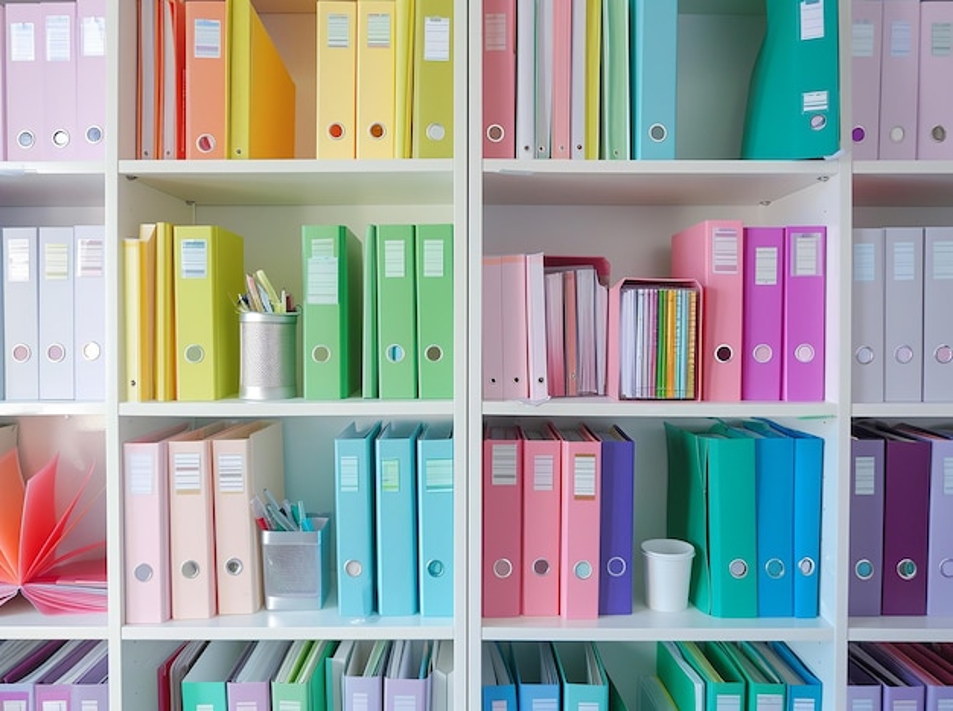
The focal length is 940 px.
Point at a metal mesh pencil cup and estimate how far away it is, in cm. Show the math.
Pixel: (268, 355)
Edge pixels: (267, 399), (270, 314)
Size in pixels = √((270 − 267)² + (399 − 314)²) = 85 px
Physical size ≈ 14.8 cm
Distance from the camera = focal length × physical size ÷ size in pixels = 940 × 14.8 ÷ 85 = 163.7 cm
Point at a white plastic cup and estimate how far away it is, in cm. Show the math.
Pixel: (667, 573)
Edge pixels: (667, 539), (667, 611)
Size in pixels = 611 − 539 = 72 px
Physical size ≈ 12.5 cm
Distance from the camera = focal length × physical size ÷ size in pixels = 940 × 12.5 ÷ 72 = 163.2 cm
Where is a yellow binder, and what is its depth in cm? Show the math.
Pixel: (207, 311)
Edge pixels: (206, 399), (207, 226)
Size in pixels = √((207 − 206)² + (399 − 226)²) = 173 px
Physical size ≈ 29.5 cm
Distance from the camera = focal length × physical size ÷ size in pixels = 940 × 29.5 ÷ 173 = 160.3 cm
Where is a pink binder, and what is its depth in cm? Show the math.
Pixel: (579, 522)
Edge pixels: (579, 618), (580, 428)
Size in pixels = √((580 − 579)² + (618 − 428)²) = 190 px
Physical size ≈ 32.2 cm
Distance from the camera = focal length × physical size ÷ size in pixels = 940 × 32.2 ÷ 190 = 159.3 cm
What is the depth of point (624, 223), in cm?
189.7
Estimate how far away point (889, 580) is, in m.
1.611
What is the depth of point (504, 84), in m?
1.571
